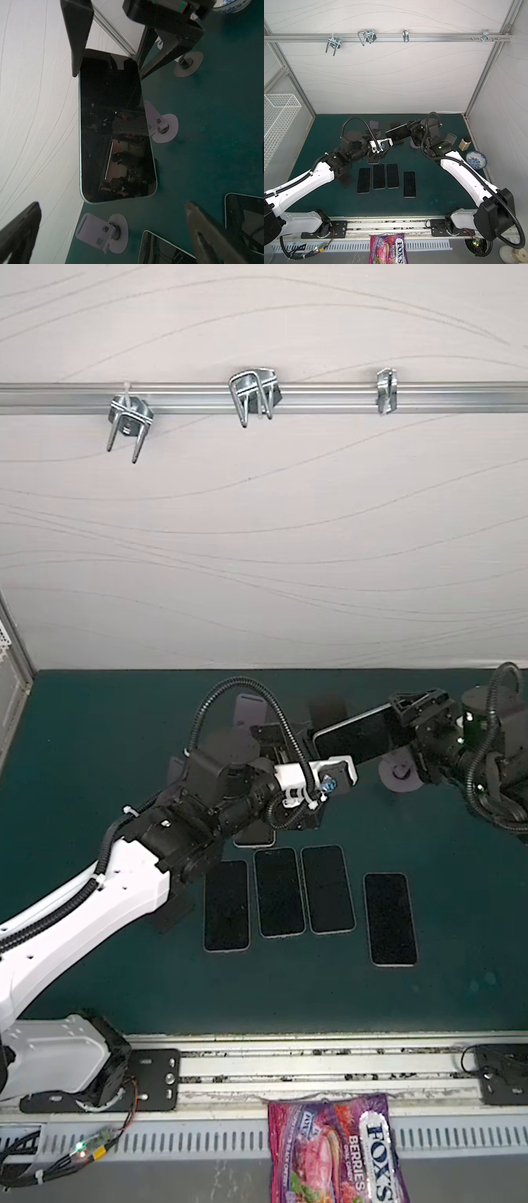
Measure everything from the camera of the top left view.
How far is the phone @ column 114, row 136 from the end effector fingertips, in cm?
5.8
